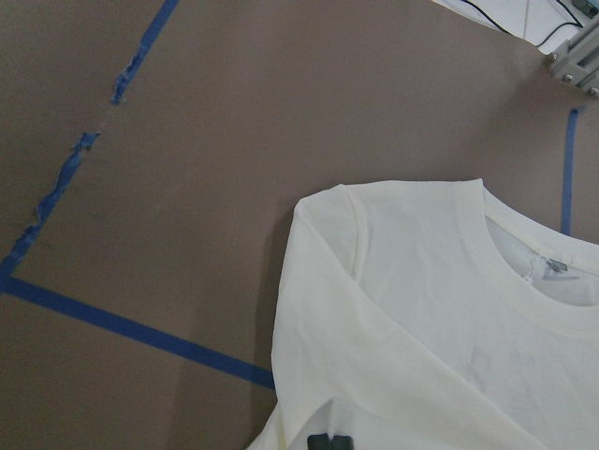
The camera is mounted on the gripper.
Tell me the distance from the viewpoint to the spot at [155, 170].
(A) 317mm
(B) 171mm
(C) 92mm
(A) 317mm
Determine the distance from the spot at [327, 172] to the spot at [309, 325].
(A) 127mm
(B) 33mm
(C) 65mm
(D) 250mm
(A) 127mm
Find the distance between the spot at [309, 325] and the camera.
(A) 137mm
(B) 290mm
(B) 290mm
How much distance separates the camera from the spot at [419, 292]?
(A) 691mm
(B) 335mm
(C) 1422mm
(B) 335mm
The spot at [327, 172] is it farther from camera than the spot at [175, 294]?
(A) Yes
(B) No
(A) Yes
